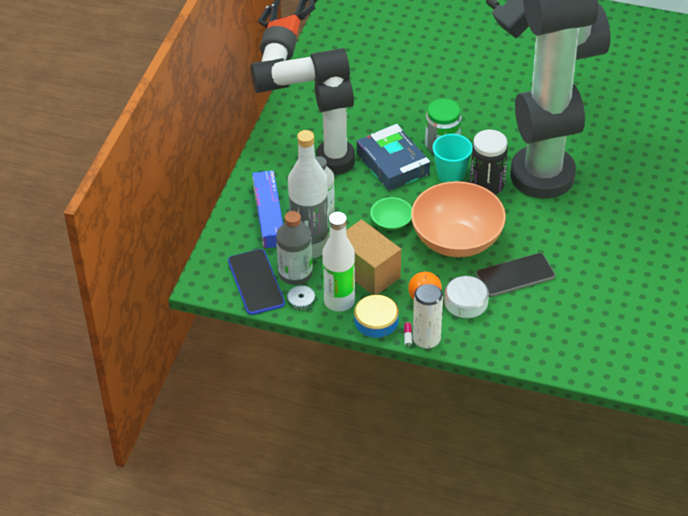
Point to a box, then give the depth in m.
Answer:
(393,158), 3.316 m

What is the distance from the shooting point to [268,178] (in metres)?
3.28

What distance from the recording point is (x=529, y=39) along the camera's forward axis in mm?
3631

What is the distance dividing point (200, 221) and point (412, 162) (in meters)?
0.69

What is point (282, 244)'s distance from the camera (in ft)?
10.02

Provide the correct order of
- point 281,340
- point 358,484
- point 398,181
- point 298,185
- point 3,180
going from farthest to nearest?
point 3,180
point 281,340
point 358,484
point 398,181
point 298,185

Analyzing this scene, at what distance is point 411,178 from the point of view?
331.2 centimetres

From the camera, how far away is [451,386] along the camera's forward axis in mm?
3748

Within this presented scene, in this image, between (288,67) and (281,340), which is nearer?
(288,67)

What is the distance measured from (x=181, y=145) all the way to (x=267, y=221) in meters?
0.42

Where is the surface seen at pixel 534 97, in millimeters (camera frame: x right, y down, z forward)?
(379, -318, 3143)

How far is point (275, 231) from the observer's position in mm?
3180

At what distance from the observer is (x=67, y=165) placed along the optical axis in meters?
4.27

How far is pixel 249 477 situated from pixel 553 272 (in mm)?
900

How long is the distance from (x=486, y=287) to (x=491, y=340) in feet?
0.37

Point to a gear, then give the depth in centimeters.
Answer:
(301,298), 309.0 centimeters

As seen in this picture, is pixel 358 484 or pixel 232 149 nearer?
pixel 358 484

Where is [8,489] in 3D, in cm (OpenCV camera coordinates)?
(-75.4, 52.2, 356.5)

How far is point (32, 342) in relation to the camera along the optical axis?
3.85 meters
